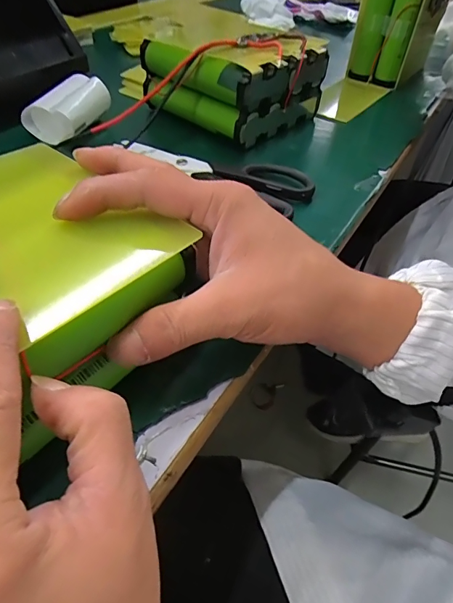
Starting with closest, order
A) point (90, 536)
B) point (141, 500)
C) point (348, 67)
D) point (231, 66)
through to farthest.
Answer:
point (90, 536) → point (141, 500) → point (231, 66) → point (348, 67)

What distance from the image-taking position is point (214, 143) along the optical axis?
0.410m

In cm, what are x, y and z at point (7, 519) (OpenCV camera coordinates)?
(-5.2, 5.2, 9.7)

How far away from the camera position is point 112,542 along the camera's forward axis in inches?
4.57

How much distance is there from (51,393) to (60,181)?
0.127m

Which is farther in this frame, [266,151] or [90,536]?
[266,151]

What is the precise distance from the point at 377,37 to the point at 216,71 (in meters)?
0.271

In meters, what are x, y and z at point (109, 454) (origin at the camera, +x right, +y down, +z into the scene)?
(-0.038, 0.049, 0.132)

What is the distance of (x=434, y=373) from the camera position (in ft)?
0.689

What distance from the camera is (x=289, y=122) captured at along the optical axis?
43.4cm

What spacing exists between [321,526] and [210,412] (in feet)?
0.644

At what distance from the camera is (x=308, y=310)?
184 millimetres

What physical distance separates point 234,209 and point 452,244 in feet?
1.420

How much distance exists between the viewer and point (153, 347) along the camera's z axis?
0.181 meters

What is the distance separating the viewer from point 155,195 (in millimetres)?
188

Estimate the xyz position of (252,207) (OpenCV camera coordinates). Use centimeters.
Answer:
(1.2, -4.4, 19.3)

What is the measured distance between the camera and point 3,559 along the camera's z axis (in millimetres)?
91

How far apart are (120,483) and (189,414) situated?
8.0 centimetres

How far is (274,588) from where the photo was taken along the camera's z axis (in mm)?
312

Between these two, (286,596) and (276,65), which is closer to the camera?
(286,596)

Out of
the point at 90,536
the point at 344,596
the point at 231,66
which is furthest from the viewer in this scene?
the point at 231,66

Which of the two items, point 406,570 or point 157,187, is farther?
point 406,570

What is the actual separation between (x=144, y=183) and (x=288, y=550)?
0.300 meters
